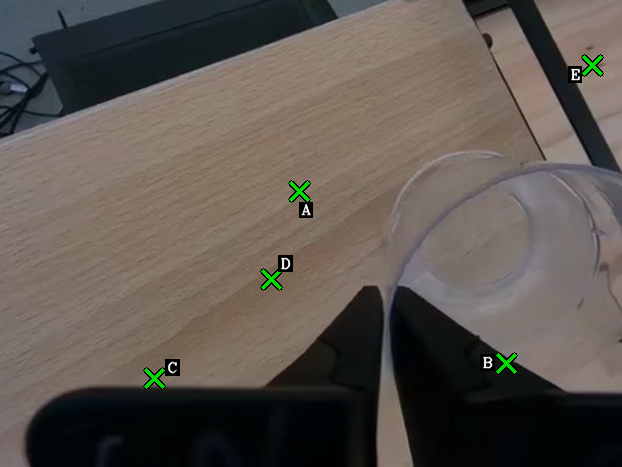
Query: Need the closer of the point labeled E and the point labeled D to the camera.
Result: point labeled D
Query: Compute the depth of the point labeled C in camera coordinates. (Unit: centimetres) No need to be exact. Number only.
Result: 17
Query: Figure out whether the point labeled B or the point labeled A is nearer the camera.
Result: point labeled B
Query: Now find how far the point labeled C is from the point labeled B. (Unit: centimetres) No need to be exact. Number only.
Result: 14
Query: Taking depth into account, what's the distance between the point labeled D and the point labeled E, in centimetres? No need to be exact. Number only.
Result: 41
